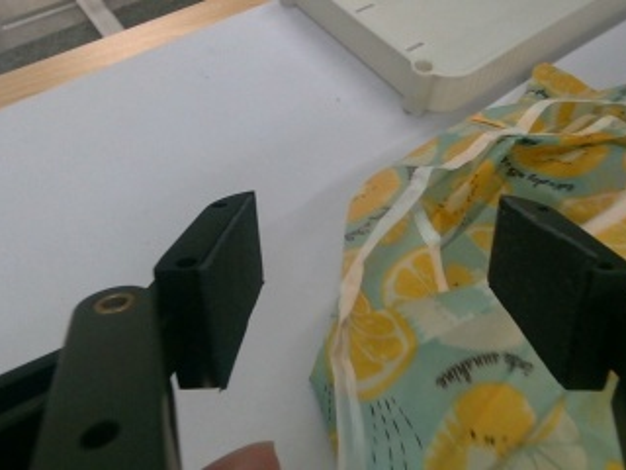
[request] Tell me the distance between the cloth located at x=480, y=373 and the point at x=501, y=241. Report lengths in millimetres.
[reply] About 38 mm
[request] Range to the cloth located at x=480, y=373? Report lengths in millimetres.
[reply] About 116 mm
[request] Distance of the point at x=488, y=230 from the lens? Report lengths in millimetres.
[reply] About 222 mm
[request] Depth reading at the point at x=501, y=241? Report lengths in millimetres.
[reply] About 107 mm
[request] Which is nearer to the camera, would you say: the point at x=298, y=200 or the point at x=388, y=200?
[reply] The point at x=388, y=200
